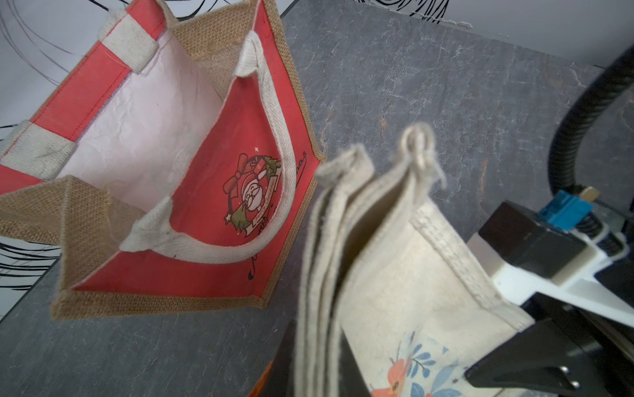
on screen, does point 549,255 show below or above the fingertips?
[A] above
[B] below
A
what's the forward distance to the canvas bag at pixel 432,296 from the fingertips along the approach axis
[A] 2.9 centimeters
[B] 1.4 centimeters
A
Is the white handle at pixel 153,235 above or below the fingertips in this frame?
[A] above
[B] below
A
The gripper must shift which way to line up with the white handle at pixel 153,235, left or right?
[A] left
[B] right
A
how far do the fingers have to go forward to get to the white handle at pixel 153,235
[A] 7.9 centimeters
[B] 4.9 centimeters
B
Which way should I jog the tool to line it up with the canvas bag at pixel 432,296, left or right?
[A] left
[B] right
B
